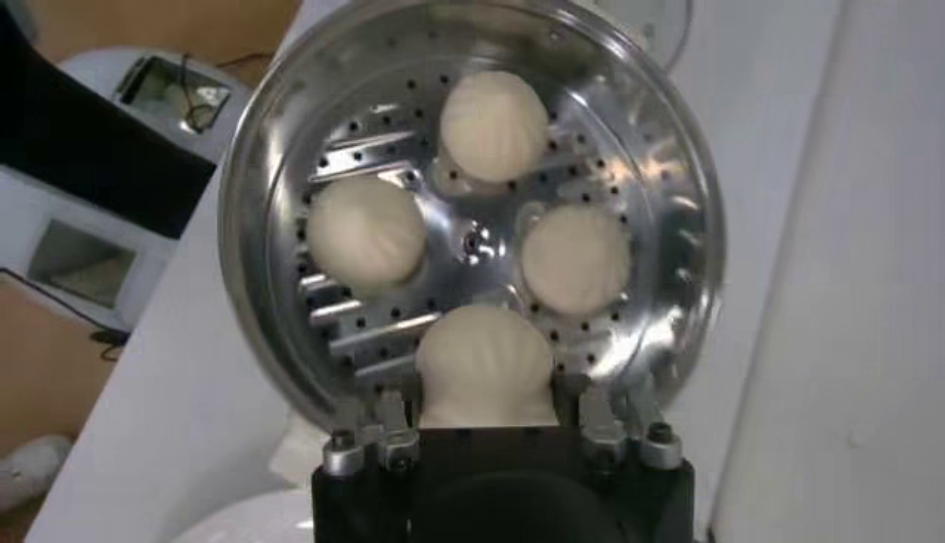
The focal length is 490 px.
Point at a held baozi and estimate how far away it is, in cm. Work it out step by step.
Location: (486, 366)
Edges: (420, 370), (553, 362)
Size in the image = sqrt((553 - 420)**2 + (370 - 362)**2) = 133 px
True size ~ 6.4 cm
Distance = focal length * true size / size in the image = 490 * 6.4 / 133 = 23.6 cm
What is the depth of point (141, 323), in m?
0.444
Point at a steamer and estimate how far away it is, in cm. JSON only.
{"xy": [672, 177], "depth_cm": 33.1}
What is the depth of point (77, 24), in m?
1.234
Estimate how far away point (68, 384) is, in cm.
108.6
